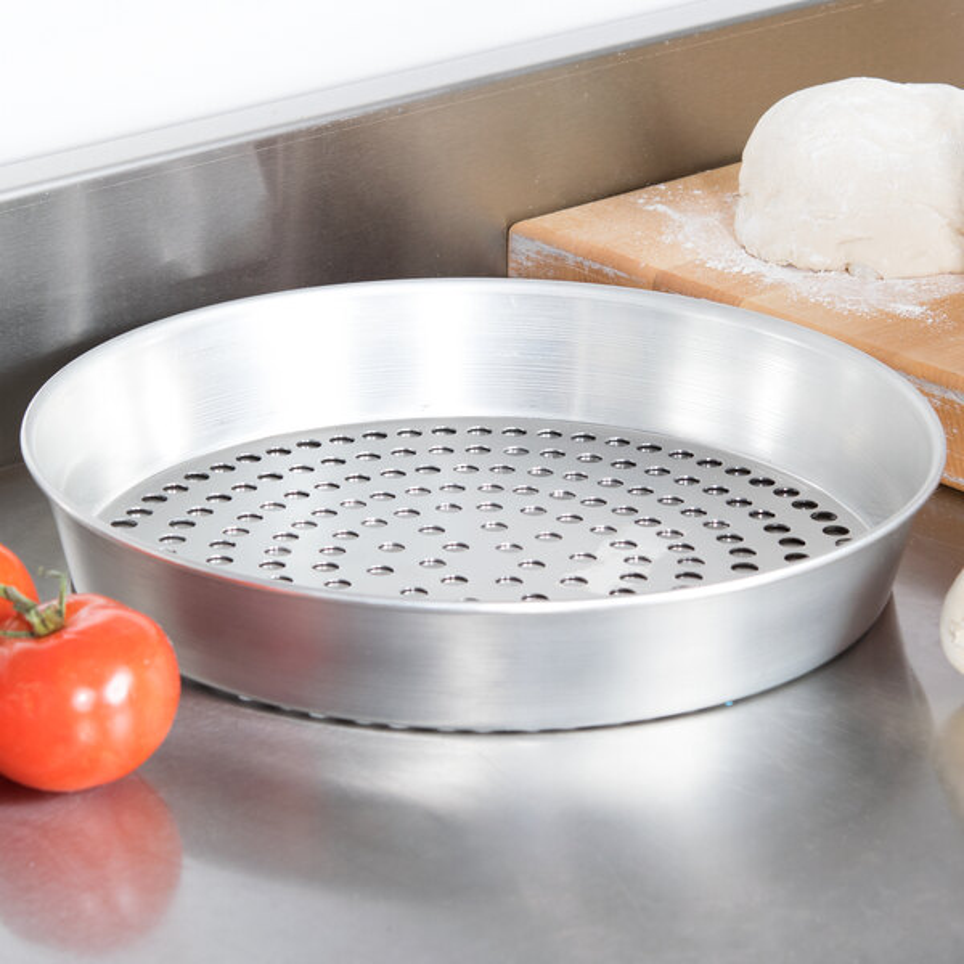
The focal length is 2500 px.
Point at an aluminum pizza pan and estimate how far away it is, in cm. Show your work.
Position in the image: (484, 498)
Edge pixels: (40, 486), (921, 505)
Size in pixels = √((921 − 40)² + (505 − 486)²) = 881 px
True size ≈ 33.0 cm
Depth = focal length × true size / size in pixels = 2500 × 33.0 / 881 = 93.6 cm
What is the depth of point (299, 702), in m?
0.805
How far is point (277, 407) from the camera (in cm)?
100.4
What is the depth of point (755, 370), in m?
0.986
